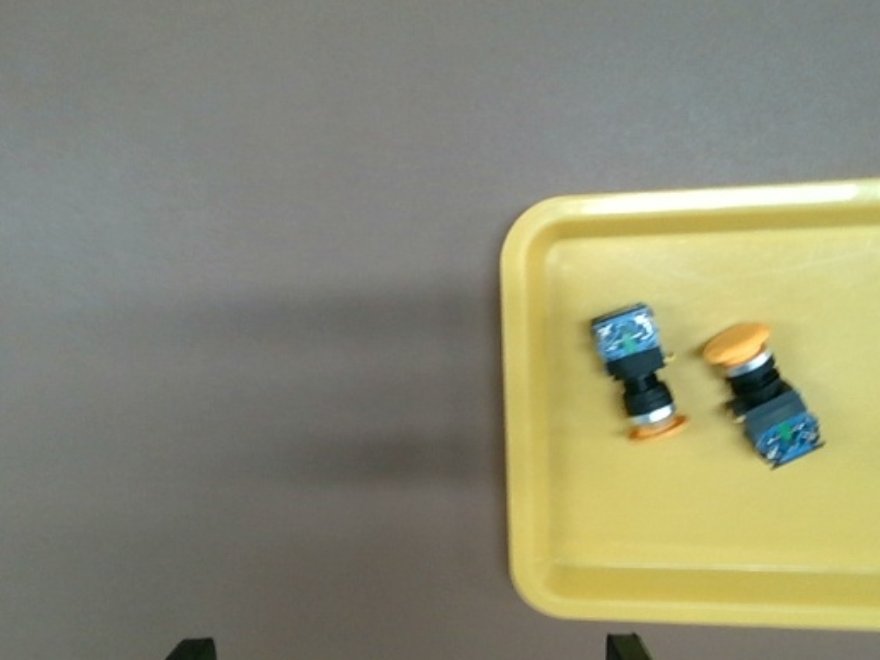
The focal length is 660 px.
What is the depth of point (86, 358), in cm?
46.5
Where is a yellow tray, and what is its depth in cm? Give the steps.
Location: (870, 275)
Opposite edges: (749, 188), (749, 623)
Size in the image = 623 - 188 = 435 px
True size ≈ 26.3 cm
Depth = focal length * true size / size in the image = 660 * 26.3 / 435 = 39.9 cm
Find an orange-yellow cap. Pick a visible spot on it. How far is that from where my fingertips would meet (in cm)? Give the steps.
Where the fingertips would meet: pixel (412, 647), depth ≈ 16.4 cm
Orange-yellow cap: pixel (742, 343), depth ≈ 36.4 cm
Ahead = object depth - fingertip depth = 36.4 - 16.4 = 20.0 cm
Right of the fingertips ≈ 17.0 cm
Down from the fingertips ≈ -9.5 cm
Distance = sqrt(ahead^2 + right^2 + down^2) = sqrt(20.0^2 + 17.0^2 + (-9.5)^2) = 27.9 cm
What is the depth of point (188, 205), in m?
0.42
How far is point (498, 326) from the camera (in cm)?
41.5
